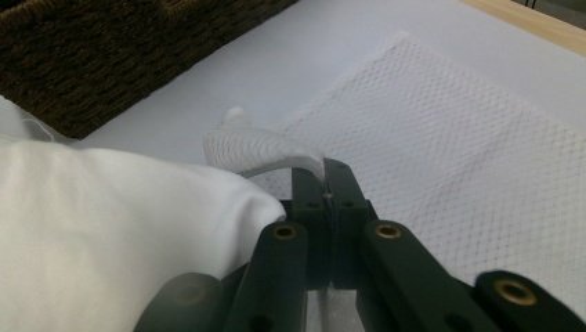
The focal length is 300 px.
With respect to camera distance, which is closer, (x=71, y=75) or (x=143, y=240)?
(x=143, y=240)

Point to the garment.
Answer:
(104,222)

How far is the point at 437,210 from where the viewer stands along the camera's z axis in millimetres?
217

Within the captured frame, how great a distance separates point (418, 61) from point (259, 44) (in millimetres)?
168

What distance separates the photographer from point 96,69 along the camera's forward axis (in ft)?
0.891

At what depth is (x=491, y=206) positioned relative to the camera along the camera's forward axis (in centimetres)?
21.2

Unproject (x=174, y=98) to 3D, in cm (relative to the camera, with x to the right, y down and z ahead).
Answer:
(-12.2, -6.9, 31.2)

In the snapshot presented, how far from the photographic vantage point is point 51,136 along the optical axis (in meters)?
0.312

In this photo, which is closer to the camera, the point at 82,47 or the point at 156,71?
the point at 82,47

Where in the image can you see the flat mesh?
[448,139]

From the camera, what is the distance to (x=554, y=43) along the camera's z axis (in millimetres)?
274

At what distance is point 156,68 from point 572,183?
1.209ft

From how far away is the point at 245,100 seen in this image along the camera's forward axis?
0.973ft

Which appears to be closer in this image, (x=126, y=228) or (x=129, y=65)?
(x=126, y=228)

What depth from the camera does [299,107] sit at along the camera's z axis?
0.928ft

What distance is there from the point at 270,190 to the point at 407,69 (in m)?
0.174

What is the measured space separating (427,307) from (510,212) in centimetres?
20.6

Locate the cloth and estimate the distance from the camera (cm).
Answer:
[137, 216], 16.7 cm

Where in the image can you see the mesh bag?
(263, 148)

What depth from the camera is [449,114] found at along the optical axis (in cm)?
25.5

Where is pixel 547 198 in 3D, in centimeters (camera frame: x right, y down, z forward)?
(17.9, 2.3, 20.9)
